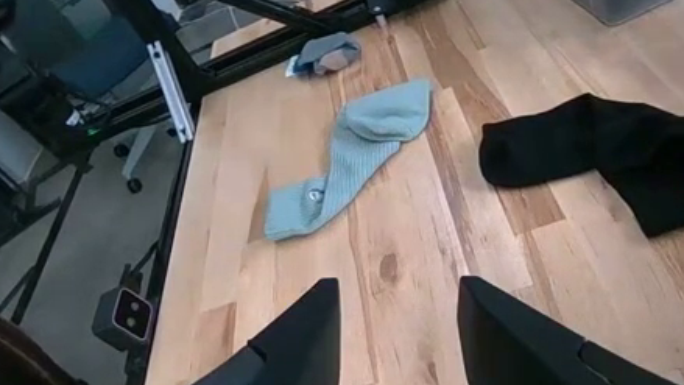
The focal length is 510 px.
camera depth of point [53, 55] ... 228.6cm
estimated 3D distance, point [502, 267] to point [187, 231] ... 37.1cm
point [567, 243] / point [53, 55] distance ... 248.0cm
